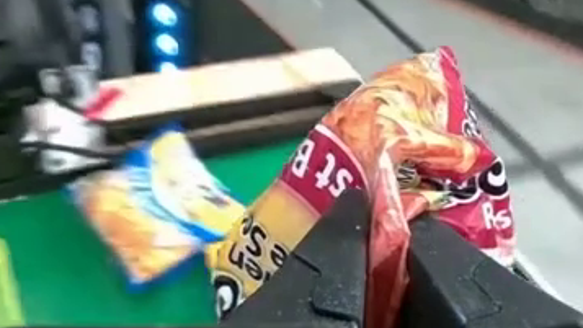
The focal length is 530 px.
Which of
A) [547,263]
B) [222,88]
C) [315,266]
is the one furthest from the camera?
[547,263]

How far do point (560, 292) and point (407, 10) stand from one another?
1849 millimetres

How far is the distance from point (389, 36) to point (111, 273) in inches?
92.64

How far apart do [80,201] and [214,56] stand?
6.332 feet

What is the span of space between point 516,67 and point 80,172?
7.654 feet

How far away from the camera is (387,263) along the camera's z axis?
8.3cm

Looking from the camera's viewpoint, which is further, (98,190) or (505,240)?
(98,190)

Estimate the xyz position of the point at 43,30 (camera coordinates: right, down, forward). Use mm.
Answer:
(-202, -111, 443)

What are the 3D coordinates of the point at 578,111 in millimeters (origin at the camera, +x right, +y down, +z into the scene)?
(1215, -220, 2144)

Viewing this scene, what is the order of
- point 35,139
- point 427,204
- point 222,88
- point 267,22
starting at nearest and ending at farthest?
point 427,204 < point 35,139 < point 222,88 < point 267,22

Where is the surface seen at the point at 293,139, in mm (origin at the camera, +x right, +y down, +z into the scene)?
(3, -27, 570)

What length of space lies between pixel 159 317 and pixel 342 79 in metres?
0.374

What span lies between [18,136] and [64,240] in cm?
10.1

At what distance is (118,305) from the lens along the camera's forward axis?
1.347 feet

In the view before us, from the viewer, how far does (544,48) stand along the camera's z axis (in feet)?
8.468

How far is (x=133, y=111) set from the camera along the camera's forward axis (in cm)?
59.2

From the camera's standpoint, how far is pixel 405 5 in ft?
9.525

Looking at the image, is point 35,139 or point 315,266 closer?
point 315,266

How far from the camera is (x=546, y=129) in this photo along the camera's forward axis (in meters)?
2.034

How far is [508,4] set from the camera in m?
2.985

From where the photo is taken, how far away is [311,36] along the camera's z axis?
2.545 metres

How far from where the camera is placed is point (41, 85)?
448 millimetres

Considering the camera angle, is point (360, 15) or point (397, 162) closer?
point (397, 162)
